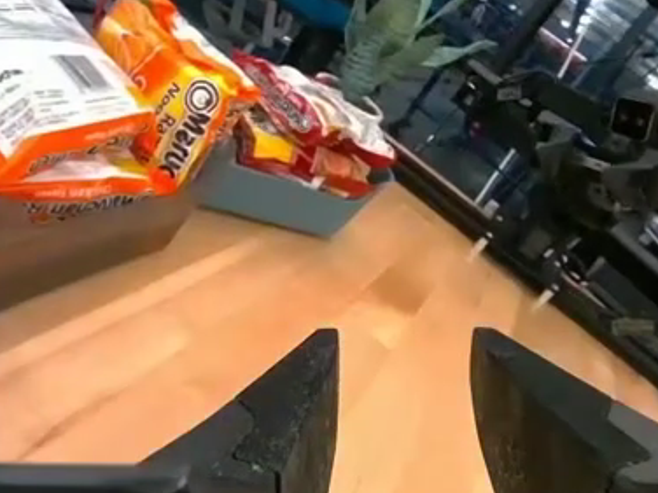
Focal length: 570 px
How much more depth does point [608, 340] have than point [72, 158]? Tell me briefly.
46.2 cm.
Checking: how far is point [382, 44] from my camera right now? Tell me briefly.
Roughly 62.7 cm from the viewpoint.
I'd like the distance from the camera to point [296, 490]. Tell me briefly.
Maybe 6.6 cm.
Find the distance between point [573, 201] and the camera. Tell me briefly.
About 70.0 cm from the camera.
